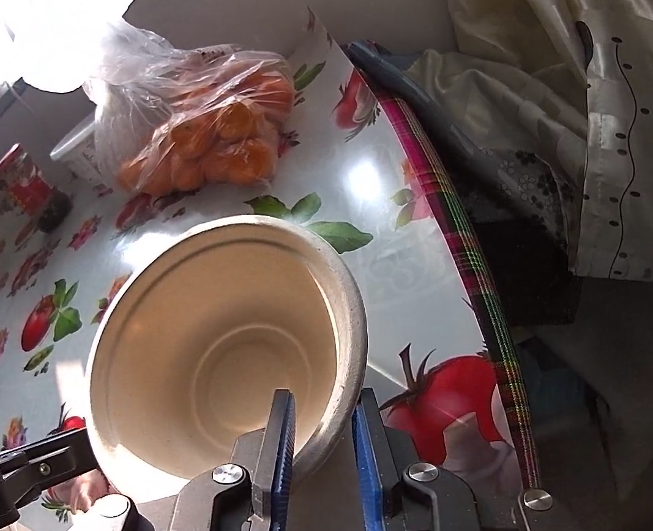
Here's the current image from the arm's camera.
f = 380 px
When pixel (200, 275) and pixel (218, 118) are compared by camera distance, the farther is pixel (218, 118).
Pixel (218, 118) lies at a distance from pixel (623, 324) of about 0.453 meters.
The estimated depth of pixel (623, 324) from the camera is 0.322 meters.
